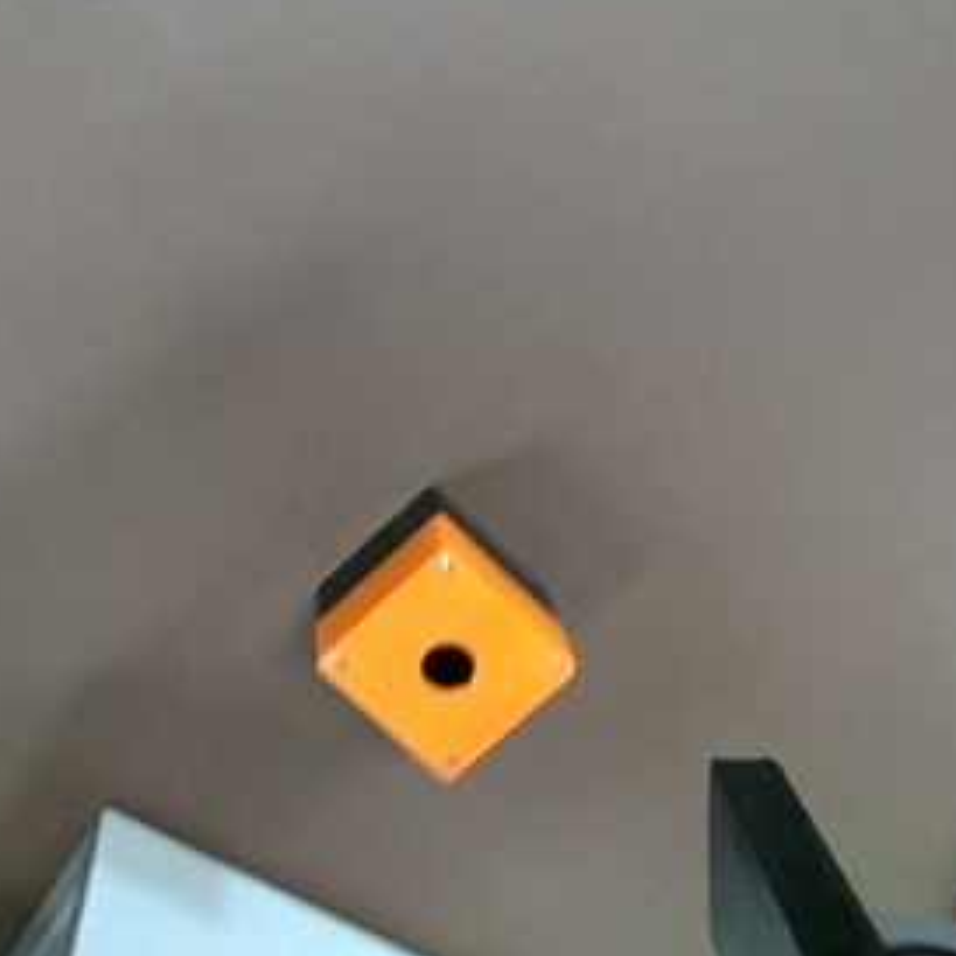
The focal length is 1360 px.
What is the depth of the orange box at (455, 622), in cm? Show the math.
Real size ≈ 8.2 cm
Edge pixels: (364, 713), (511, 567)
Size in pixels = √((511 - 364)² + (713 - 567)²) = 207 px
Depth = focal length × real size / size in pixels = 1360 × 8.2 / 207 = 53.9 cm
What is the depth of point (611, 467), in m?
0.582
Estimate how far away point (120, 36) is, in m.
0.523
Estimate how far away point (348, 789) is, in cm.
61.6
